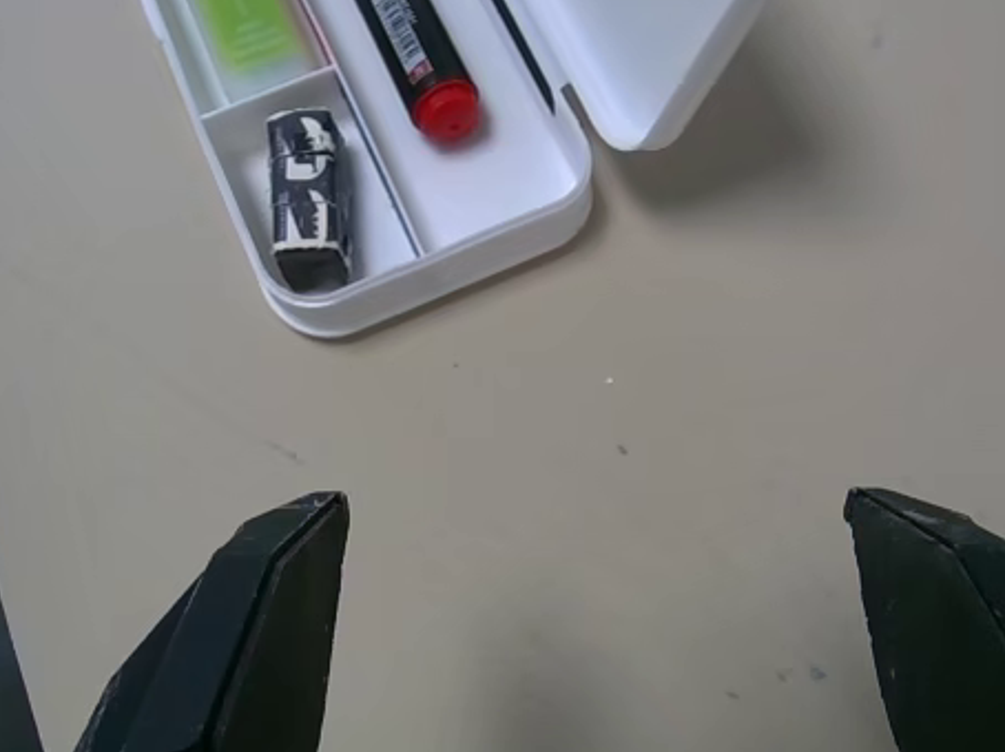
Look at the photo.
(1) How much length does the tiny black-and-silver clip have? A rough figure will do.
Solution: approx. 5 centimetres
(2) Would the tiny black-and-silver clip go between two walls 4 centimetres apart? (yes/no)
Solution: yes
